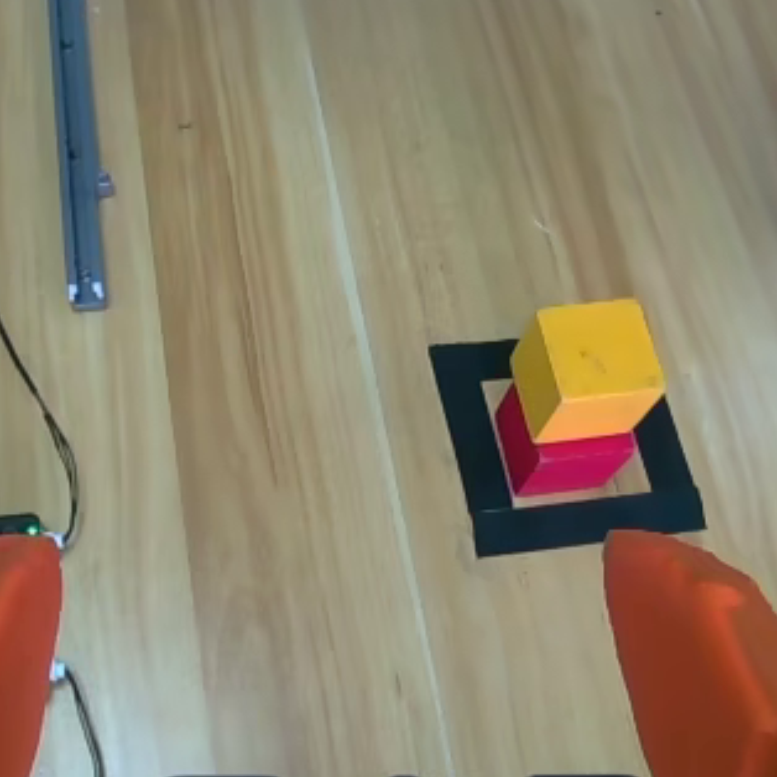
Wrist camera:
The breadth of the yellow block at 585,367 is about 0.05 m.
Seen from the camera, the red block at 540,468 lies at a depth of 0.39 m.
A straight line from the yellow block at 585,367 to the red block at 540,468 would be 0.05 m long.
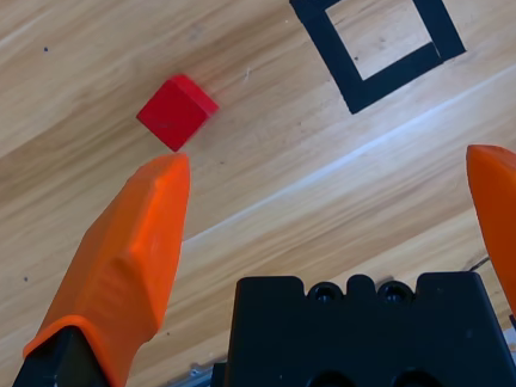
The breadth of the red cube at 179,106 is about 0.05 m.
Seen from the camera, the red cube at 179,106 lies at a depth of 0.34 m.
